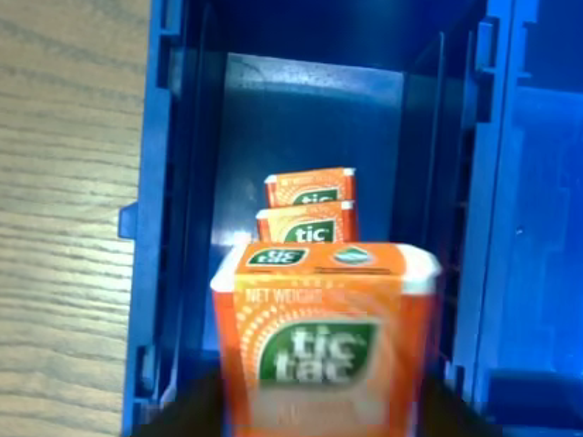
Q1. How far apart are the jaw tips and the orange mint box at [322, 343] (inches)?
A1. approx. 0.8 inches

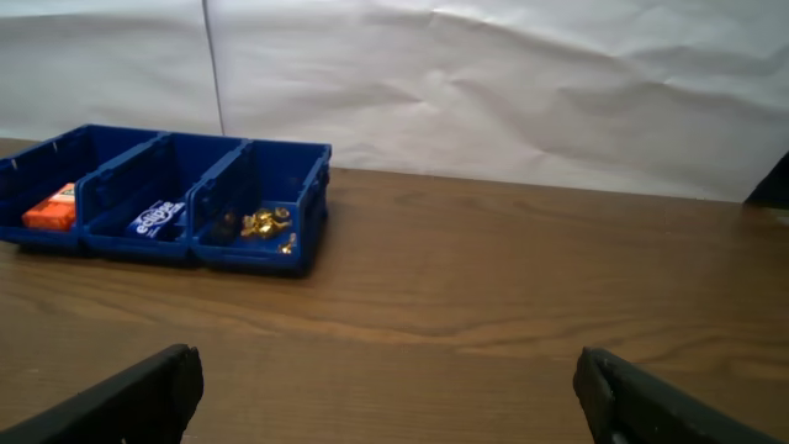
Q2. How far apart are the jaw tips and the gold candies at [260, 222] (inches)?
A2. approx. 14.9 inches

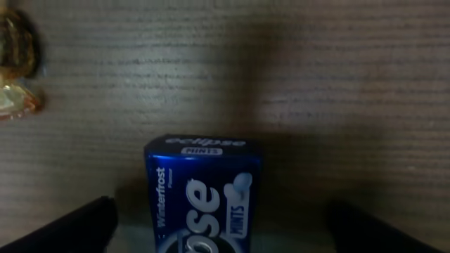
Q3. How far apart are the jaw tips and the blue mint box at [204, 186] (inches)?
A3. approx. 1.1 inches

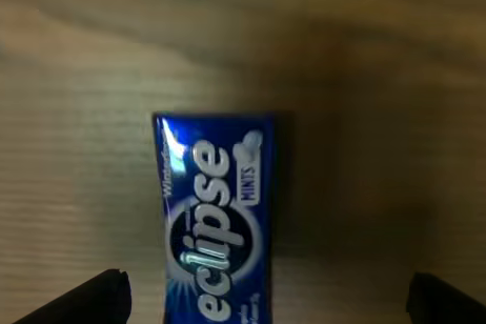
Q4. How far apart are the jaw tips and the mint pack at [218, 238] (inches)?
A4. approx. 1.0 inches

